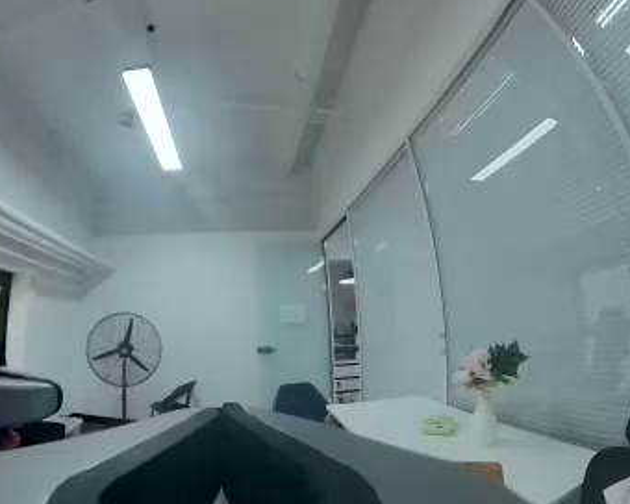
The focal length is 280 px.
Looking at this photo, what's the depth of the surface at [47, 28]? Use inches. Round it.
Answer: approx. 45 in
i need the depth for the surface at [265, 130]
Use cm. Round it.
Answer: approx. 309 cm
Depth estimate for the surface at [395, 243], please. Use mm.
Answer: approx. 2052 mm
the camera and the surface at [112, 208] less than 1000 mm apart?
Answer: no
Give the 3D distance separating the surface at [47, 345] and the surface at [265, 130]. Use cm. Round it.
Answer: approx. 368 cm
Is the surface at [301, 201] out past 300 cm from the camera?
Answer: yes
